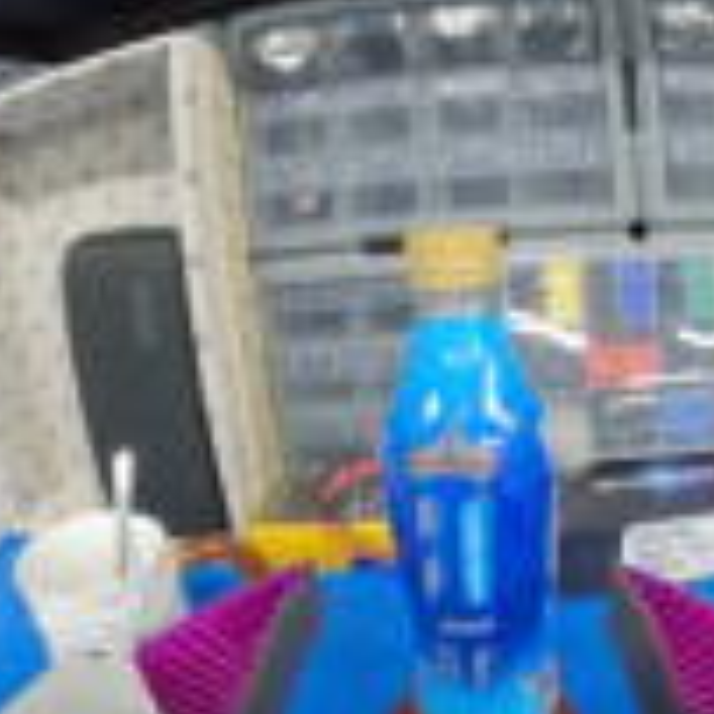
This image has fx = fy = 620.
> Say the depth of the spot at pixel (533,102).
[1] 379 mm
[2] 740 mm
1
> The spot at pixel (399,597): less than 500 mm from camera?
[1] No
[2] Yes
2
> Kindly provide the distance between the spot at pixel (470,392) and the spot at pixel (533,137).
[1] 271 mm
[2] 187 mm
1
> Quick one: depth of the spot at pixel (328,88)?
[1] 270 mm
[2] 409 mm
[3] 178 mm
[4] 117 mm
2
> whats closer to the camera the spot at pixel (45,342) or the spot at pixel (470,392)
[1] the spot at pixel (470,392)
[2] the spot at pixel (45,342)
1
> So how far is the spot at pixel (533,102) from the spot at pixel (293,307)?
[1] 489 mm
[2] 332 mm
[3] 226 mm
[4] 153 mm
3
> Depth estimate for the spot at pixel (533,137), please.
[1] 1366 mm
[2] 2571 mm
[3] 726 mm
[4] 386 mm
4
